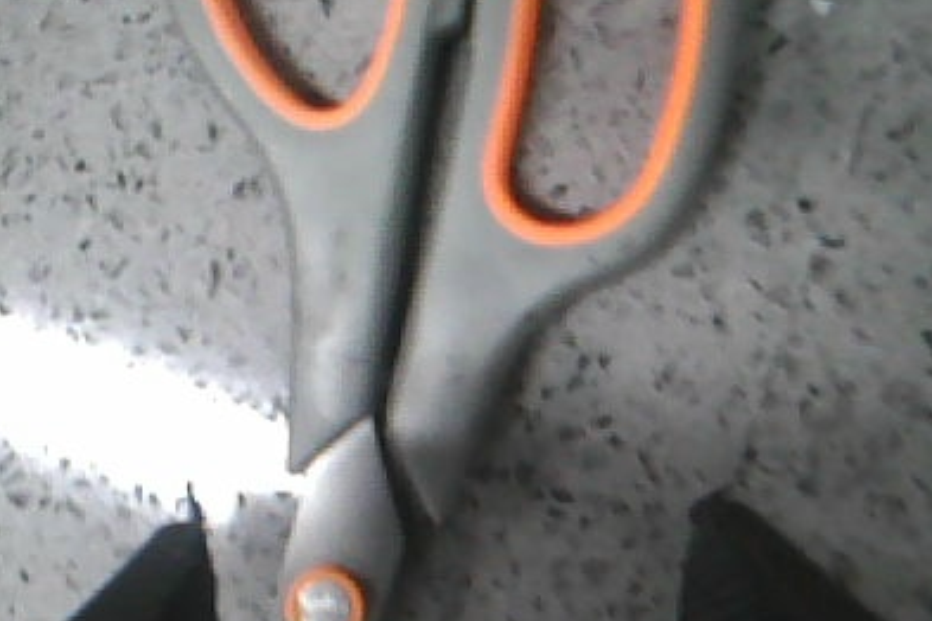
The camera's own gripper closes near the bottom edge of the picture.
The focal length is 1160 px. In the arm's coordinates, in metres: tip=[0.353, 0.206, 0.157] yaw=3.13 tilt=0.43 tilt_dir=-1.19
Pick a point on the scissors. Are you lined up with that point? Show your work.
Scissors: at (428, 266)
Where the gripper would land: (513, 525)
Offset right in the picture ≈ -0.008 m
Offset up in the picture ≈ 0.036 m
Picture right, in the arm's axes = (cos(yaw), sin(yaw)) = (cos(3.13), sin(3.13)) = (-1.000, 0.012)
Picture up, in the arm's axes = (-sin(yaw), cos(yaw)) = (-0.012, -1.000)
Move = offset right × picture right + offset up × picture up = -0.008 × (-1.000, 0.012) + 0.036 × (-0.012, -1.000) = (0.008, -0.036) m
Target = tip + move = (0.353, 0.206) + (0.008, -0.036) = (0.361, 0.170) m
Length of the move = √(0.008² + (-0.036)²) = 0.037 m
Lined up (within 0.02 m)? 0.037 ≥ 0.02, so no
